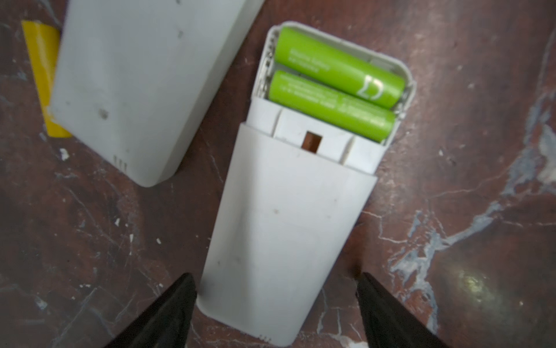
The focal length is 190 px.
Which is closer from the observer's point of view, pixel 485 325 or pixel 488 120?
pixel 488 120

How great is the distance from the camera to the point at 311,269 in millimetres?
81

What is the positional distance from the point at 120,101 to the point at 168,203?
1.97 inches

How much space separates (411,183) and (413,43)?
0.163 ft

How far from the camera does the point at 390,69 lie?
0.236 feet

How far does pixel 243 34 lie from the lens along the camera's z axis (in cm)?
7.1

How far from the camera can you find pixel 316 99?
0.065m

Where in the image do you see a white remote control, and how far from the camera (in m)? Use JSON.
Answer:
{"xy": [285, 229], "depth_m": 0.077}

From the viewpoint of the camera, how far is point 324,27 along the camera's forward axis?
0.072m

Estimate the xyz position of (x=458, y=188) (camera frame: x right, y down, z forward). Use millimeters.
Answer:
(75, 6, 81)

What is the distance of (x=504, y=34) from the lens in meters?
0.065

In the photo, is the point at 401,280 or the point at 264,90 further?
the point at 401,280

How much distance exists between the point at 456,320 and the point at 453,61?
115mm

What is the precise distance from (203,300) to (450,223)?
11.7 centimetres

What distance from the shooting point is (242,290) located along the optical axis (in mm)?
89

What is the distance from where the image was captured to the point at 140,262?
4.65 inches

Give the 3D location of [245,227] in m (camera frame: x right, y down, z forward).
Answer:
(-0.013, 0.021, 0.079)
